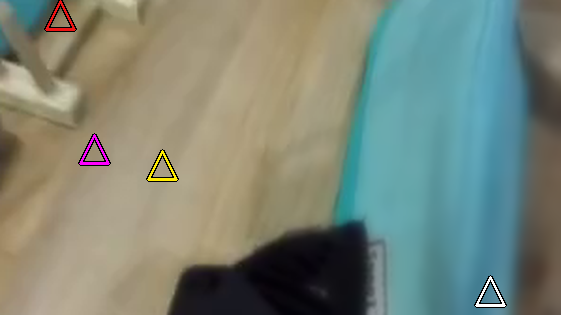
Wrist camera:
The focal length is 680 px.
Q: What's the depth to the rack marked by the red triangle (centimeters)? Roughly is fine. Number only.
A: 37
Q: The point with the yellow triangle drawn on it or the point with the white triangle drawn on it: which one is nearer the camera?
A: point with the white triangle drawn on it
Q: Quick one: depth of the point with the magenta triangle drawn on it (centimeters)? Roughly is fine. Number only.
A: 34
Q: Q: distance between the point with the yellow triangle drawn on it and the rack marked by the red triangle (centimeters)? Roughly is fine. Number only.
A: 10
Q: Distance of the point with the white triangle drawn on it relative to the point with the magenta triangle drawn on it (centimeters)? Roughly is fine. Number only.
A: 20
